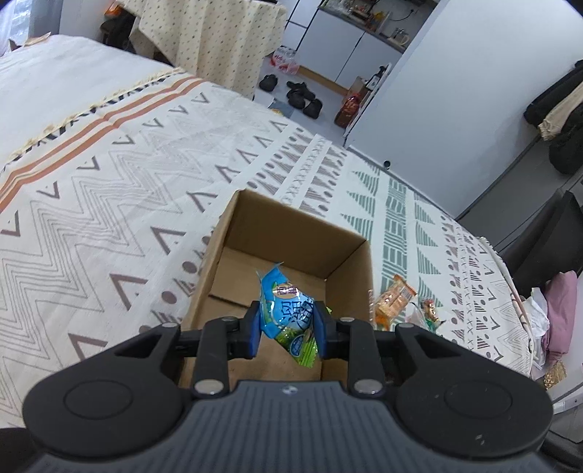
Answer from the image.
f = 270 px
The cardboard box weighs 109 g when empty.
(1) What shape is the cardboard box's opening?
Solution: Rectangular
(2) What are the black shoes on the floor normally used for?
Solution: Wearing on the feet
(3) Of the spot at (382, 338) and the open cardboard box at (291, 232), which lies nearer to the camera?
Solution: the spot at (382, 338)
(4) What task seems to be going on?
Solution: The gripper seems to be moving a snack packet into or out of a box.
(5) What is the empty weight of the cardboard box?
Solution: 109 g
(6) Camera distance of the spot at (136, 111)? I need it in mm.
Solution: 437 millimeters
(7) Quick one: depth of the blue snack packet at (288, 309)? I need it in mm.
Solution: 135 millimeters
